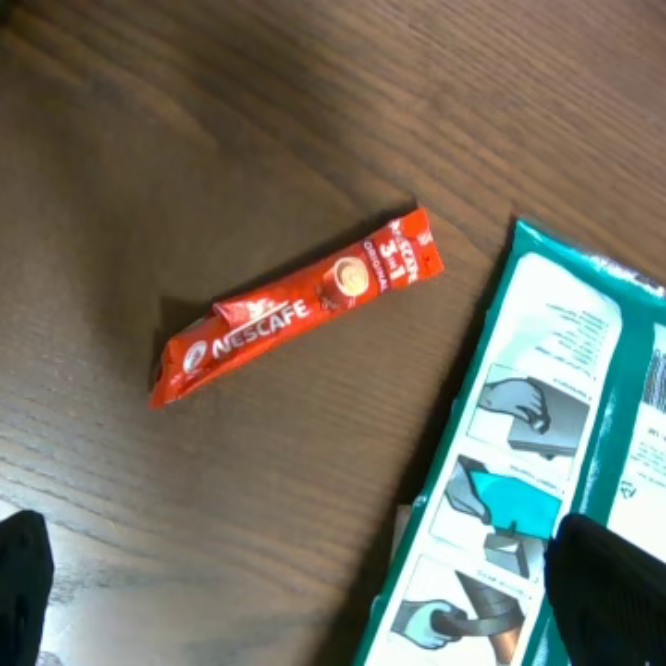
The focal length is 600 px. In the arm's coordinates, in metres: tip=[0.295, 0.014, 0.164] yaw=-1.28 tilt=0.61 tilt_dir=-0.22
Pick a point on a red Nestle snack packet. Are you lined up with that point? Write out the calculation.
Red Nestle snack packet: pixel (256, 320)
Spot straight below the gripper: (158, 436)
Offset right in the image ≈ 0.039 m
Offset up in the image ≈ 0.051 m
Image right, in the arm's axes = (cos(yaw), sin(yaw)) = (cos(-1.28), sin(-1.28)) = (0.287, -0.958)
Image up, in the arm's axes = (-sin(yaw), cos(yaw)) = (0.958, 0.287)
Move = offset right × image right + offset up × image up = 0.039 × (0.287, -0.958) + 0.051 × (0.958, 0.287) = (0.060, -0.023) m
Target = tip + move = (0.295, 0.014) + (0.060, -0.023) = (0.355, -0.009) m
Distance to move = √(0.060² + (-0.023)²) = 0.064 m
Lined up (within 0.02 m)? 0.064 ≥ 0.02, so no
